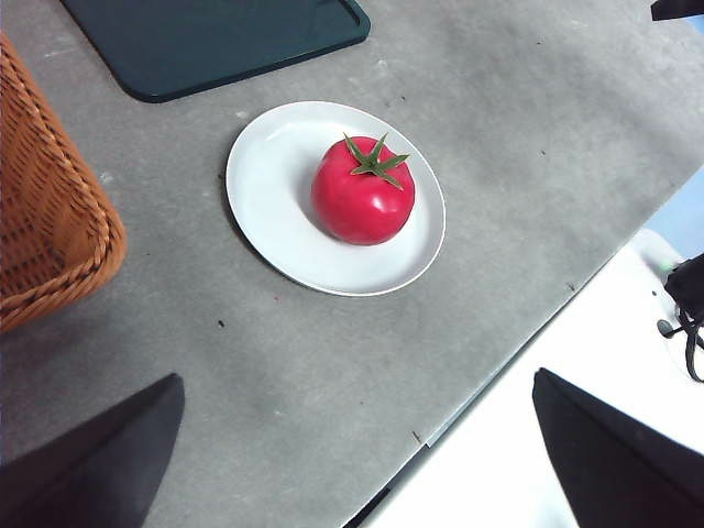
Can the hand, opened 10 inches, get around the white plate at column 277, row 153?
Yep.
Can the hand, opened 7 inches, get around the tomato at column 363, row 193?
Yep.
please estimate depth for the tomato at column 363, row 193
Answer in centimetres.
Around 36.8 centimetres.
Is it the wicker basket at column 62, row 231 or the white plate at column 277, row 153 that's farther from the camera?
The white plate, by depth.
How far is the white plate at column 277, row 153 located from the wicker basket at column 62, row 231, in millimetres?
Close to 177 millimetres.
